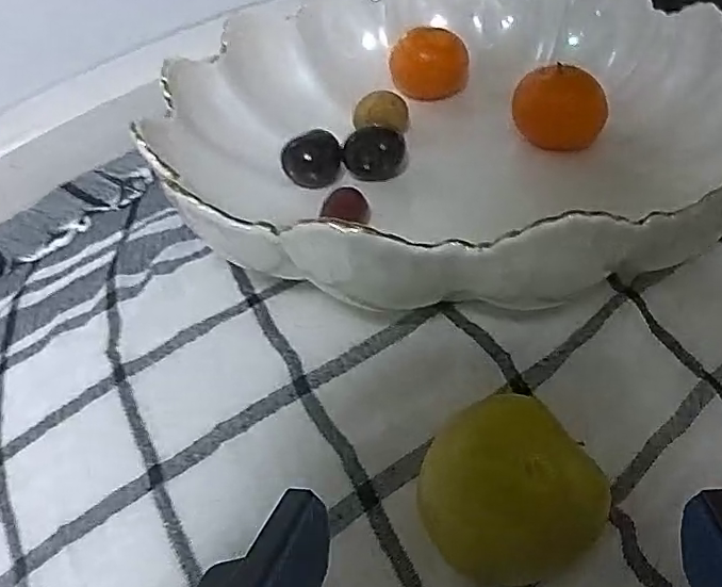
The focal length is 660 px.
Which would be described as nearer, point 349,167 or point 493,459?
point 493,459

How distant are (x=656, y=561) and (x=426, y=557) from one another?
6.5 cm

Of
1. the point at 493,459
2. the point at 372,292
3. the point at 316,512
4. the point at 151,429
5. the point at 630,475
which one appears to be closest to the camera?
the point at 316,512

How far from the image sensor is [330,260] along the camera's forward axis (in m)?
0.187

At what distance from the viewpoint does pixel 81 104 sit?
0.362 metres

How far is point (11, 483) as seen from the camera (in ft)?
0.716

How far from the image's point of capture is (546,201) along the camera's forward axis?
0.276 meters

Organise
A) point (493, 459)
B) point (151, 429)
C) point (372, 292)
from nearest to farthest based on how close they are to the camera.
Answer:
point (493, 459) < point (372, 292) < point (151, 429)

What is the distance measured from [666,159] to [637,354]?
114 mm

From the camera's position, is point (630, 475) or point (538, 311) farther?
point (538, 311)

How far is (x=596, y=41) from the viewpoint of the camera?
0.338 m

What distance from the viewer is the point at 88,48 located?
0.356m

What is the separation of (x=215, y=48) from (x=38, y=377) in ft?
0.755

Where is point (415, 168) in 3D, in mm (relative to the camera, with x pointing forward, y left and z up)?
(309, -25, 60)

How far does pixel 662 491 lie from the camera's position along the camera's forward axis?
0.171 m

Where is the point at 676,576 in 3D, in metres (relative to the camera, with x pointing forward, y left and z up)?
(0.151, -0.083, -0.078)

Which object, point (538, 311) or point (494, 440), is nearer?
point (494, 440)

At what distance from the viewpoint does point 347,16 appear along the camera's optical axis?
1.202 feet

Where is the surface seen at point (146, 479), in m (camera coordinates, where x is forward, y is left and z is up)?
(0.210, 0.076, -0.061)

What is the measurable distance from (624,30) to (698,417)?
9.39 inches

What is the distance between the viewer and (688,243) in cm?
19.6

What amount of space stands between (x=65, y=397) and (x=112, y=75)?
0.703 ft

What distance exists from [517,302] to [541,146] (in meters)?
0.119
